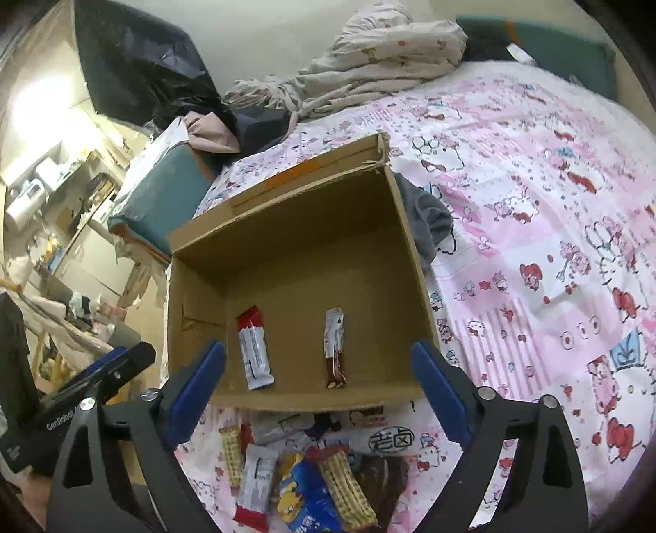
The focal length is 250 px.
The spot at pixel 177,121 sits 77 centimetres from the camera.
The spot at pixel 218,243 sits 28 centimetres from the camera.
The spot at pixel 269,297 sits 32 centimetres from the camera.
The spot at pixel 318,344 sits 27 centimetres from the camera.
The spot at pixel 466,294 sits 24 centimetres from the camera.
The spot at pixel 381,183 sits 21 centimetres from the camera.
